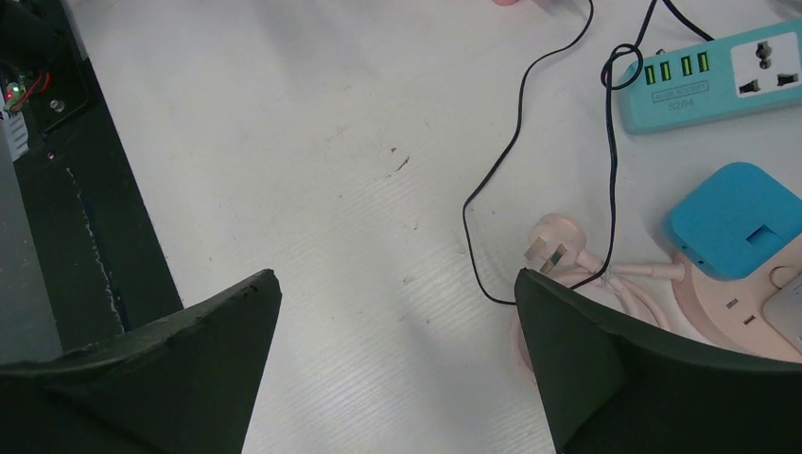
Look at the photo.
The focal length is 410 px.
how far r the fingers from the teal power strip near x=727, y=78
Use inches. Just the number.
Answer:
10.7
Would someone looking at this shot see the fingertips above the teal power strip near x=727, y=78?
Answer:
no
